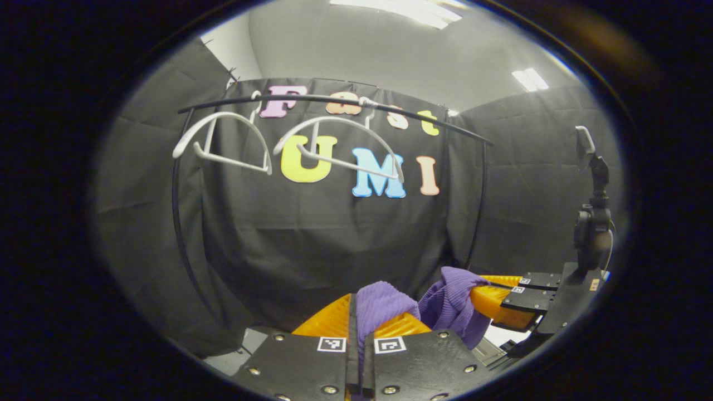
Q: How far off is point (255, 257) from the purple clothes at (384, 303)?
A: Roughly 86.1 centimeters.
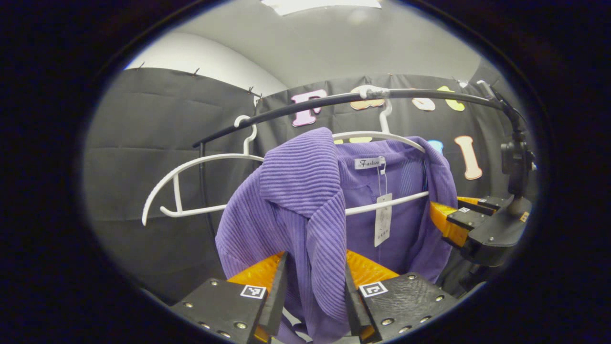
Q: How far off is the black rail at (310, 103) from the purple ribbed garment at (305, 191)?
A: Roughly 19.3 centimeters.
